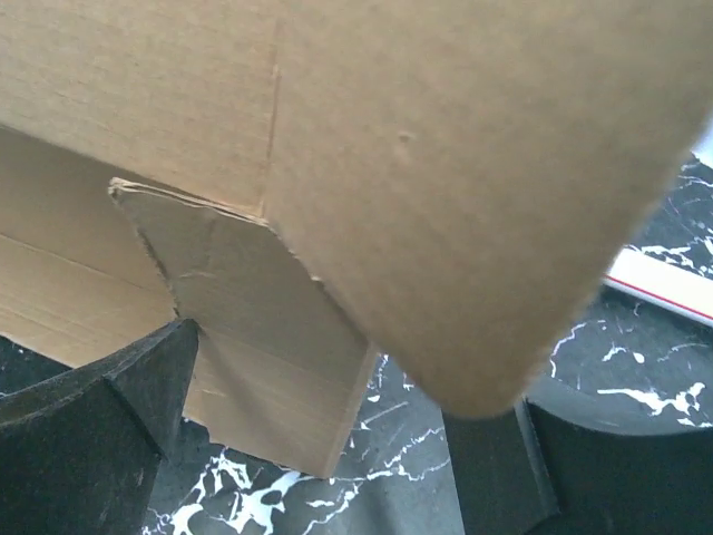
In this image, the depth of pixel (137, 91) is roughly 9.2cm.
Relative to the camera, pixel (642, 349) sits at a depth of 29.3cm.
Between pixel (671, 231) and pixel (533, 483), the one more in the foreground is pixel (533, 483).
Pixel (540, 455) lies at roughly 7.6cm from the camera.
The camera sees pixel (186, 243) at a depth of 11.0cm.
